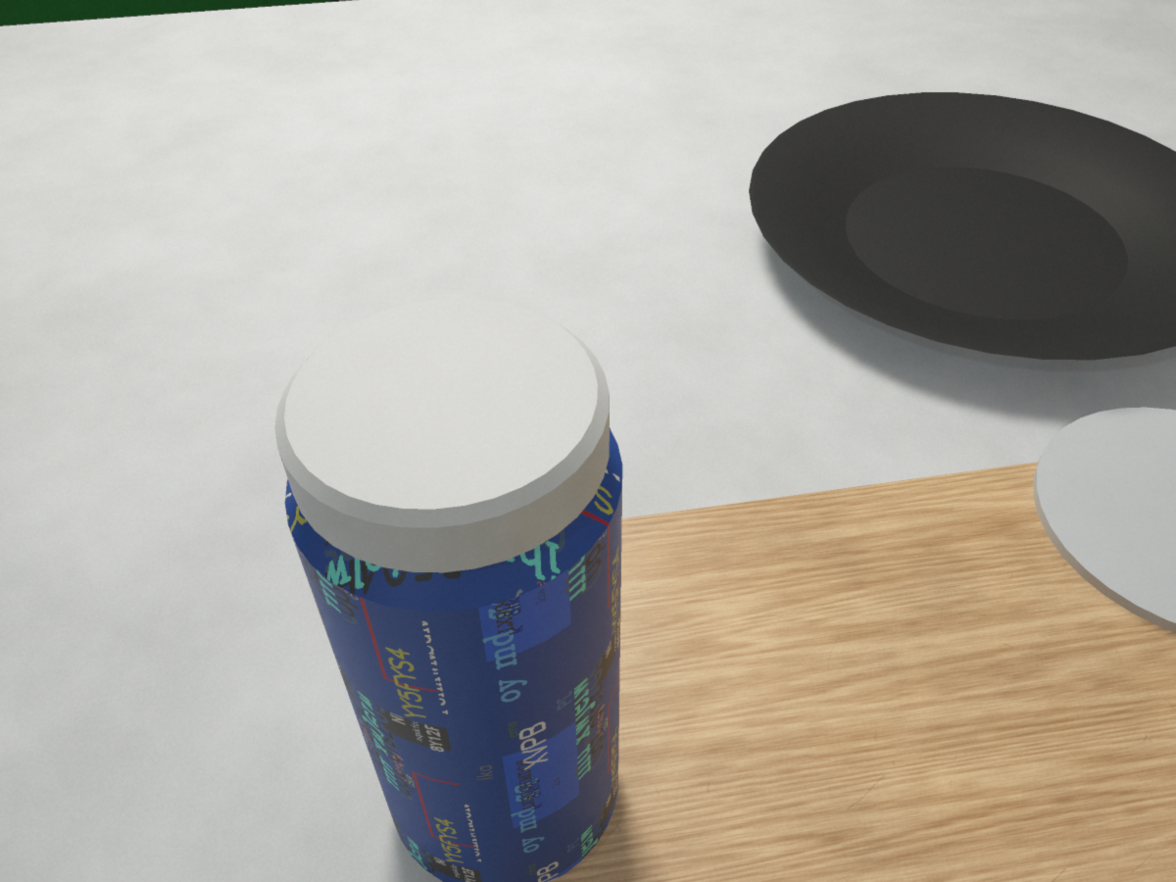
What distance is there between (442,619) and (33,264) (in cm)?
38.7

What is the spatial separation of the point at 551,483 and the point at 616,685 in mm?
82

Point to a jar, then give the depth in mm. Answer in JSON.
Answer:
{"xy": [467, 574], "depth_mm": 160}

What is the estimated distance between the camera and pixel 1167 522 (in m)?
0.328

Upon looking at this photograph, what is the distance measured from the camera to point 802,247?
42.5 centimetres

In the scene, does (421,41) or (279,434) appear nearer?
(279,434)

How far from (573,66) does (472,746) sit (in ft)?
1.604

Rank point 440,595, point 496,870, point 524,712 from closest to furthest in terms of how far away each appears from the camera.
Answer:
1. point 440,595
2. point 524,712
3. point 496,870

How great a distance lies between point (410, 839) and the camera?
24.1cm

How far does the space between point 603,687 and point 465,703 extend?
0.119 ft

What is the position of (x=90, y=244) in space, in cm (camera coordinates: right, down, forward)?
(-23.3, -9.2, 46.3)

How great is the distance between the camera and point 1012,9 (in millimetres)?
639

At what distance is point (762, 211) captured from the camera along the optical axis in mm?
437

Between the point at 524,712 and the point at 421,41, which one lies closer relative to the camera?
the point at 524,712

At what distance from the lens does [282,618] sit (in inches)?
12.28

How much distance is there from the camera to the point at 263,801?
0.270 meters

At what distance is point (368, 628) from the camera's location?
16.9cm

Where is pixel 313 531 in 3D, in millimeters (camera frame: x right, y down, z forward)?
(-47, 15, 168)
